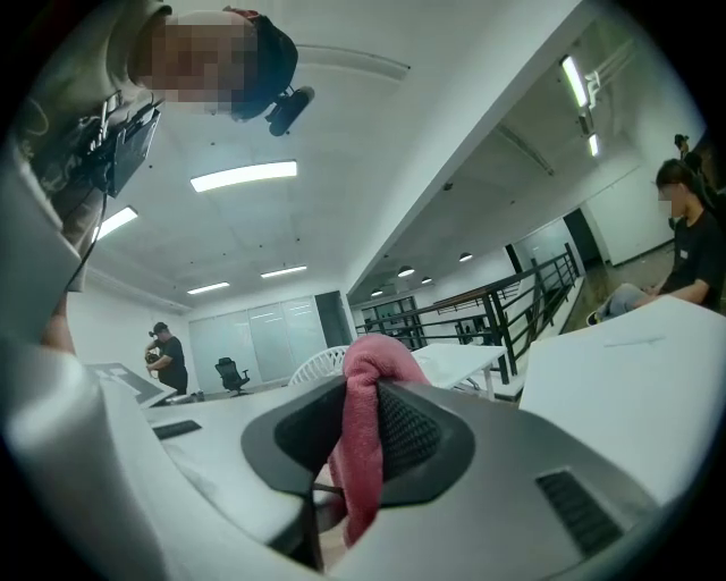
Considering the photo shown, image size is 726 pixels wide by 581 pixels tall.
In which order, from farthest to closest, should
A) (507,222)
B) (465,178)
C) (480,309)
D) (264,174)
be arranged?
(480,309) → (507,222) → (465,178) → (264,174)

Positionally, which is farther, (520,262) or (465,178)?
(520,262)

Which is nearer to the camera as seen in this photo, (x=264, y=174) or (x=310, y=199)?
(x=264, y=174)

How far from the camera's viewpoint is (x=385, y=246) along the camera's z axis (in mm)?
2802

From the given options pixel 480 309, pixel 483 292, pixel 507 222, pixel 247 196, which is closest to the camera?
pixel 483 292

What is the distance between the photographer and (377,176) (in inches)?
91.08

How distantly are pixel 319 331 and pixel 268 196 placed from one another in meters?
3.882

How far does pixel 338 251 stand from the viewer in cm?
539.8

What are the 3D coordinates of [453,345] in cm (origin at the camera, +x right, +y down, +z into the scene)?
(55.1, 35.1, 93.0)

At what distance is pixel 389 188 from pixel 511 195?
4.267 metres

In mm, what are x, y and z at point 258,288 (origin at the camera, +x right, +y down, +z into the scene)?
(-3255, 38, 4851)

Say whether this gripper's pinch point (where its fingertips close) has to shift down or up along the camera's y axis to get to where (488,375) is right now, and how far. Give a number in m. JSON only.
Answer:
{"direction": "down", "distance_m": 0.363}

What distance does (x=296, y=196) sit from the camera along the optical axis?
298.8 cm

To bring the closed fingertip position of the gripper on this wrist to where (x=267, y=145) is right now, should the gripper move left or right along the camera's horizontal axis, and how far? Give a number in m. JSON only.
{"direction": "left", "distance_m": 1.329}

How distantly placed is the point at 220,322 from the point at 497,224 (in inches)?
373.35

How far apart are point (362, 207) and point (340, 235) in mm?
1780

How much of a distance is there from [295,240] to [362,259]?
2.060 metres

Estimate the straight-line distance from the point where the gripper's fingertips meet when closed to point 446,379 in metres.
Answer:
0.590

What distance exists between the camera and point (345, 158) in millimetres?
2421

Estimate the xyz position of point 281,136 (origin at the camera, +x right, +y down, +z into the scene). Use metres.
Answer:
(-1.100, -2.073, 1.748)

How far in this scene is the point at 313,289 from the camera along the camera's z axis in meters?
5.329

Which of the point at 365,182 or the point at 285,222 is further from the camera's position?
the point at 285,222

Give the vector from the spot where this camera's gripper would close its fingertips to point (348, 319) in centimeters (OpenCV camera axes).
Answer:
(-41.7, 96.5, 525.7)

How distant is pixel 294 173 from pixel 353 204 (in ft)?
6.229

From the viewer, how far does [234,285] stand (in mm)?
4630

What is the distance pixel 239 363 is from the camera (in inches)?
162.61

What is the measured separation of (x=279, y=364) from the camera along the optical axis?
14.657ft
